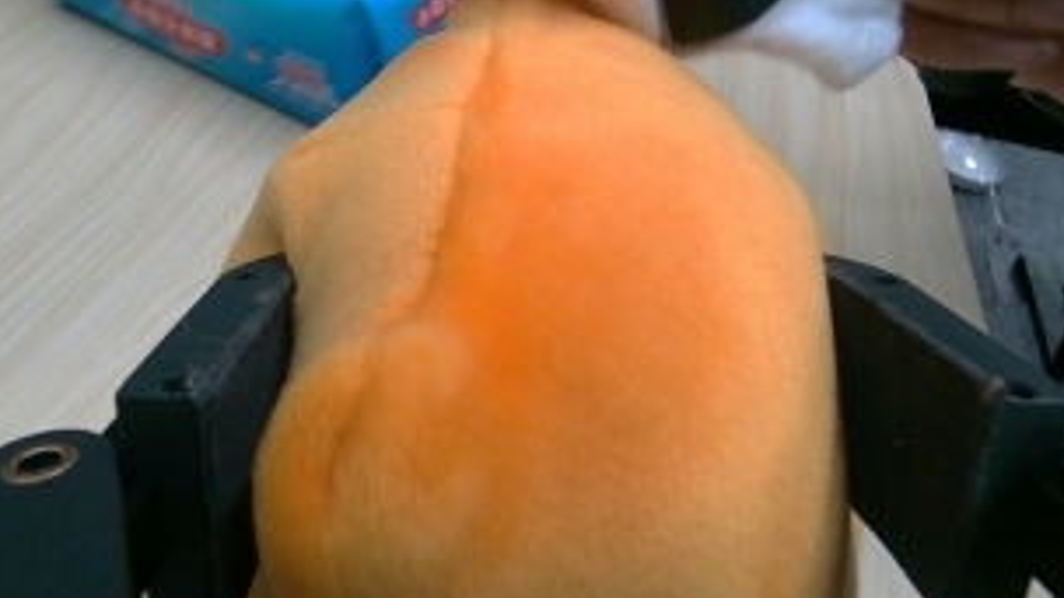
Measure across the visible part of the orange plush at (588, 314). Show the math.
True size ≈ 5.8 cm
Opposite edges: (295, 314), (827, 314)
Apparent size = 827 - 295 = 532 px
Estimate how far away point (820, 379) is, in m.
0.08
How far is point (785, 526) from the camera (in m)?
0.07
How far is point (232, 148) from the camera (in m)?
0.29
